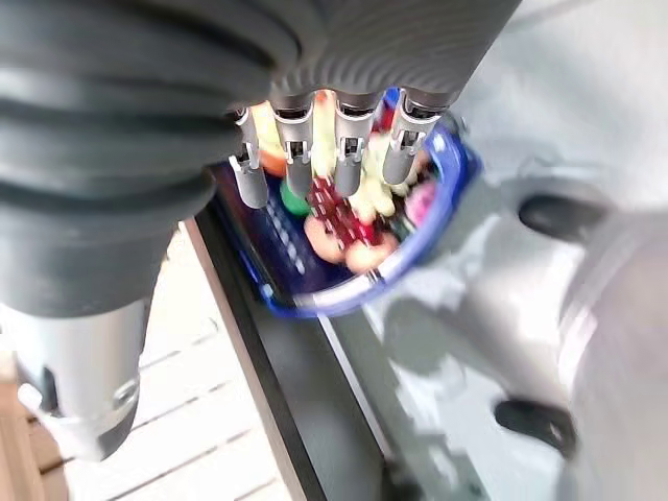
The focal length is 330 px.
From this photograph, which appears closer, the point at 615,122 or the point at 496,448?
the point at 615,122

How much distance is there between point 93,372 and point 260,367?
383 mm

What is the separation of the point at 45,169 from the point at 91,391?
0.146ft

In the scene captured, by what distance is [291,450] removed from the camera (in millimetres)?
404

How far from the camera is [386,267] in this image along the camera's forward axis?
392 mm

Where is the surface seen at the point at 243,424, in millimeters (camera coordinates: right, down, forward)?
(-117, 242, 505)

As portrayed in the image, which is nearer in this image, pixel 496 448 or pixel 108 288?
pixel 108 288

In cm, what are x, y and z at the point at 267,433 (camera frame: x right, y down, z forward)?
(-6.1, 19.6, 38.7)

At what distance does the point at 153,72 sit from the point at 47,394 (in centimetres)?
6.1

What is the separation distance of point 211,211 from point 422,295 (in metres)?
0.471

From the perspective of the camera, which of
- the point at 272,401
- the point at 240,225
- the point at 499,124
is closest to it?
the point at 272,401

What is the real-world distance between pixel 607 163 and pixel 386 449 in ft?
2.422

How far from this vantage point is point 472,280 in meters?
0.671

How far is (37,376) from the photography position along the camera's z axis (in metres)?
0.061

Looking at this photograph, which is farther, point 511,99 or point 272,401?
point 511,99

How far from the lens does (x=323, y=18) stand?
62 millimetres

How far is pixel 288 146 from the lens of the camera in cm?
15.8

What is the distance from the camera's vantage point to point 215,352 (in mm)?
530

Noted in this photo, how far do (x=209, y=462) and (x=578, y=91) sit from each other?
84.6 cm

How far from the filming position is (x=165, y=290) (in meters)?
0.427

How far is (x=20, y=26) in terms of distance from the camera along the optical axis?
4.1 centimetres

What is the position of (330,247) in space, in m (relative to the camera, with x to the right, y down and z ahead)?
(0.017, -0.031, 0.564)

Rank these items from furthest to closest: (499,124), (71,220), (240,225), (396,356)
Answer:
(396,356), (499,124), (240,225), (71,220)
